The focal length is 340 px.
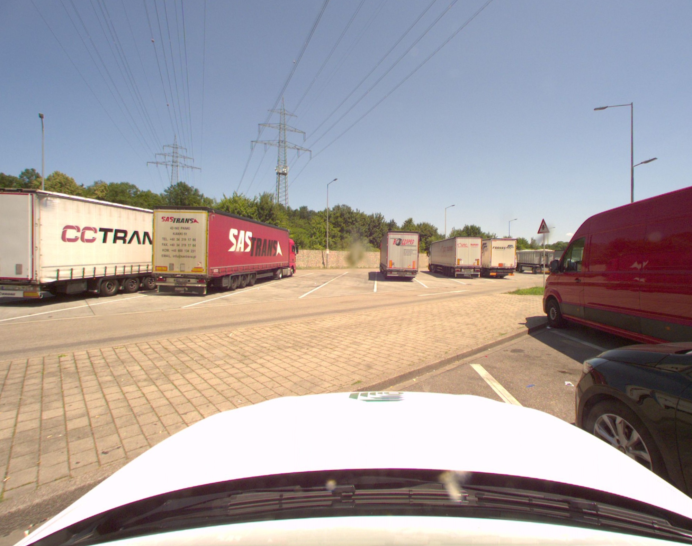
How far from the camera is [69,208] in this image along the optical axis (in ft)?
44.0

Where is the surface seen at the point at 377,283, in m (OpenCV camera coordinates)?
(2.40, 0.74, 24.76)

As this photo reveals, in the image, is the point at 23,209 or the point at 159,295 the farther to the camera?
the point at 159,295

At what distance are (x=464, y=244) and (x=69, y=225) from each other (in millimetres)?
27877

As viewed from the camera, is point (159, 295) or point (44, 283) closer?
point (44, 283)

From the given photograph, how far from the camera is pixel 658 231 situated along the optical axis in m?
4.52

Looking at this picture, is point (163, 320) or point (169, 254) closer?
point (163, 320)

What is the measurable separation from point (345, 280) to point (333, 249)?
2511cm

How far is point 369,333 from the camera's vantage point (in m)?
6.79

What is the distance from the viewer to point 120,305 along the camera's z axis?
13347 mm

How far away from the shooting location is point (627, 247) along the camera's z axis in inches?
201

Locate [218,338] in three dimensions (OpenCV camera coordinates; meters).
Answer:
(-2.35, 1.21, 6.52)

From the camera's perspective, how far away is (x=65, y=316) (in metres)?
11.0

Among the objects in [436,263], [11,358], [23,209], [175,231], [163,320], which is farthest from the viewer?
[436,263]

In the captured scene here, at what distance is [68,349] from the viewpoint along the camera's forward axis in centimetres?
637

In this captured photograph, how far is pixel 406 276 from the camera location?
29.5m

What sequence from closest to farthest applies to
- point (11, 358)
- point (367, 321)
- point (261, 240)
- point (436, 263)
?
point (11, 358) < point (367, 321) < point (261, 240) < point (436, 263)

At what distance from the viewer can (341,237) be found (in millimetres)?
56168

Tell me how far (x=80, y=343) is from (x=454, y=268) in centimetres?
3006

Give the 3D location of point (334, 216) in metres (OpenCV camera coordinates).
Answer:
(-1.71, -9.41, 56.61)

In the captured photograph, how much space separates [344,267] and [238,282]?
32148 millimetres

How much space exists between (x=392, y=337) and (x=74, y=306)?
41.0ft

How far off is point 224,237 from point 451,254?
22665 millimetres
